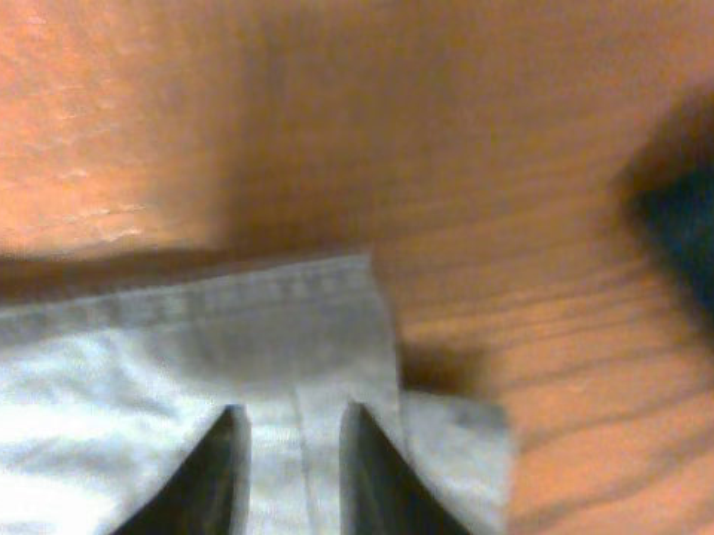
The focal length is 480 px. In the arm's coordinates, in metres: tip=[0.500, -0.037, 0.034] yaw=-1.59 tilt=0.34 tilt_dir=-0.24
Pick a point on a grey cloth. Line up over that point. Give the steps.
Grey cloth: pixel (21, 415)
Going straight down, the gripper lands at: (285, 379)
Offset right in the picture ≈ -0.072 m
Offset up in the picture ≈ -0.009 m
Picture right, in the arm's axes = (cos(yaw), sin(yaw)) = (cos(-1.59), sin(-1.59)) = (-0.019, -1.000)
Picture up, in the arm's axes = (-sin(yaw), cos(yaw)) = (1.000, -0.019)
Move = offset right × picture right + offset up × picture up = -0.072 × (-0.019, -1.000) + (-0.009) × (1.000, -0.019) = (-0.008, 0.072) m
New position = tip + move = (0.500, -0.037) + (-0.008, 0.072) = (0.492, 0.035) m
Distance to move = √((-0.008)² + 0.072²) = 0.072 m
Already lined up (within 0.02 m)? 0.072 ≥ 0.02, so no
